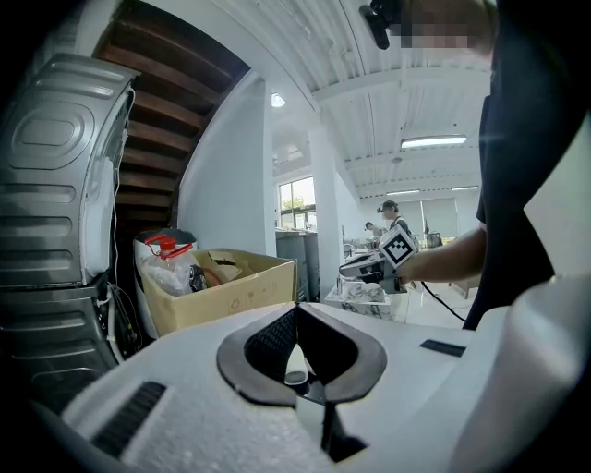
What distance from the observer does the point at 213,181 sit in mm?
1133

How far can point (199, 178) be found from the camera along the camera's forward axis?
1321 millimetres

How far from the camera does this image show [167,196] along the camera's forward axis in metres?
1.407

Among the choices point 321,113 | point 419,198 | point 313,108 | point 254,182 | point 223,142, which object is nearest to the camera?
point 254,182

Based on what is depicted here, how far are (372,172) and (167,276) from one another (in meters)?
4.419

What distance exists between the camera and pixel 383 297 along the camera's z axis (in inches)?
34.78

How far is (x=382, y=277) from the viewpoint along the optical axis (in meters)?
0.304

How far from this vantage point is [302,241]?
140.8cm

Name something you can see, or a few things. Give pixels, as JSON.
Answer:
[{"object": "ceiling strip lamp", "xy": [434, 142]}]

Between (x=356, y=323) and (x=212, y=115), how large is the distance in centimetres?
171.8

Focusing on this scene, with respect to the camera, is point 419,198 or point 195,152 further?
point 419,198

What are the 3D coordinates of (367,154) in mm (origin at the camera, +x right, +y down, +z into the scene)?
(1550, -1714, 2561)

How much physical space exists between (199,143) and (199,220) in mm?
1055

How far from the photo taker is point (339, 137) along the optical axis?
207.7 centimetres

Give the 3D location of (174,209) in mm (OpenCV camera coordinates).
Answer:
(-1801, -377, 1698)

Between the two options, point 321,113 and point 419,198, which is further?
point 419,198

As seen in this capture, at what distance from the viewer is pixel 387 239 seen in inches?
11.05

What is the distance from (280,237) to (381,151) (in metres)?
2.939
